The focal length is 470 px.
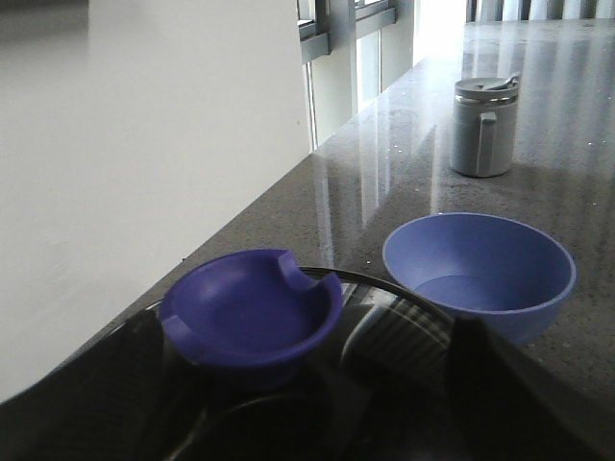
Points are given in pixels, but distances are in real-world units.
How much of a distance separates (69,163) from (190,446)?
29.5 cm

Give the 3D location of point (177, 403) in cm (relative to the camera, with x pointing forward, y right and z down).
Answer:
(16.7, -4.6, 6.8)

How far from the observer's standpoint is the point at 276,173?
2.329ft

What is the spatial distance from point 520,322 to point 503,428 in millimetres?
277

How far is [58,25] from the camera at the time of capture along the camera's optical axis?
36.1 centimetres

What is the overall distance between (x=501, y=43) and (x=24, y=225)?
163.1 centimetres

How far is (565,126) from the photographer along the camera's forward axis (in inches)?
33.21

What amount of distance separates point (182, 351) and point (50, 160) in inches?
11.34

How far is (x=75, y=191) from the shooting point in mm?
392

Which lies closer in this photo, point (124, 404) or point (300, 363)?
point (124, 404)

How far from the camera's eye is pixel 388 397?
17.6 centimetres

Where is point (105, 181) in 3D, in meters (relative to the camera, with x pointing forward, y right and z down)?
(0.418, -0.178, -0.027)

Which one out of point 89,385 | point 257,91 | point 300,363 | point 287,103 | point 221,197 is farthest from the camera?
point 287,103

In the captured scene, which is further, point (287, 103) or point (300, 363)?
point (287, 103)

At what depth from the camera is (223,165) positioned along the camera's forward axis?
1.908ft

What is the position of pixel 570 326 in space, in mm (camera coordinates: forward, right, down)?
(407, 223, 98)

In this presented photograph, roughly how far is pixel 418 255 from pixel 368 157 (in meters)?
0.35

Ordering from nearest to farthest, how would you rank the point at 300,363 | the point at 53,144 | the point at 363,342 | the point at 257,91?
the point at 300,363, the point at 363,342, the point at 53,144, the point at 257,91

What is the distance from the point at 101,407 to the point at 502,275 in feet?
1.37

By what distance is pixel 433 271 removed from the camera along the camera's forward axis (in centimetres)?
46.0

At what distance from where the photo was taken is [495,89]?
642 mm

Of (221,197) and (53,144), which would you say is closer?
(53,144)

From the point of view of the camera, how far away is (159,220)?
489 mm
